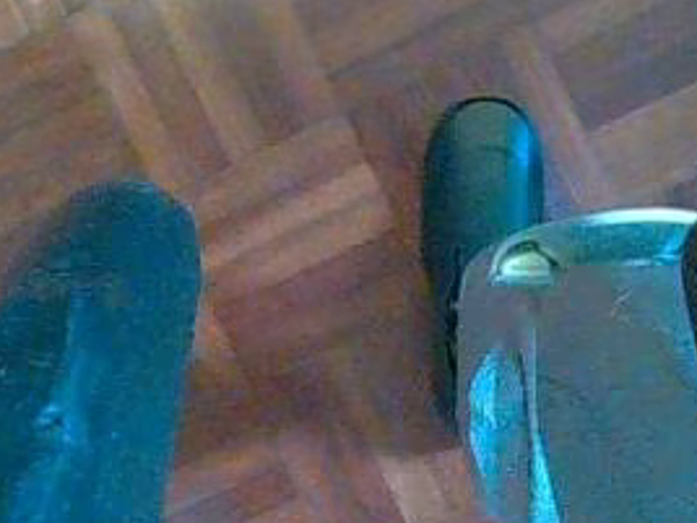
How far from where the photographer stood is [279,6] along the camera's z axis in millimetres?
637

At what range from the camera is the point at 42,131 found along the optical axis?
657 millimetres

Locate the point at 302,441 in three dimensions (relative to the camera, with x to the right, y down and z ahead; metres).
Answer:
(-0.029, 0.112, 0.678)

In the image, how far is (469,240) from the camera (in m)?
0.600

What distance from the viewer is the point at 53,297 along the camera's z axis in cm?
7.3

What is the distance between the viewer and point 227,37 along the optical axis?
2.105ft

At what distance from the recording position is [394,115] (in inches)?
25.35

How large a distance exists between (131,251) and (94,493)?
0.026m

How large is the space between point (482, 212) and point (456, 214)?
16 millimetres

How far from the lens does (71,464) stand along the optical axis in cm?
6.3

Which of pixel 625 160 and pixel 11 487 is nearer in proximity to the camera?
pixel 11 487

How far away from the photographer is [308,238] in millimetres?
658

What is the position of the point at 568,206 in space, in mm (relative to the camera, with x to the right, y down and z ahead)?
(135, -35, 647)

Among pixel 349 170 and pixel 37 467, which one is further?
pixel 349 170

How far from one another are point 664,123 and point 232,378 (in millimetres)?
312

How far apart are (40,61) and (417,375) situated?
307 mm

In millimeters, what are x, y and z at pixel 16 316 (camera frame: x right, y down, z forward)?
(-22, 4, 71)

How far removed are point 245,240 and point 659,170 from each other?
0.259 m

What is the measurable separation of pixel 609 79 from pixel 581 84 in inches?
0.70

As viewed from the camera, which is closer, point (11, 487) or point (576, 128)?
point (11, 487)

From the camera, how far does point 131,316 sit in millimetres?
77
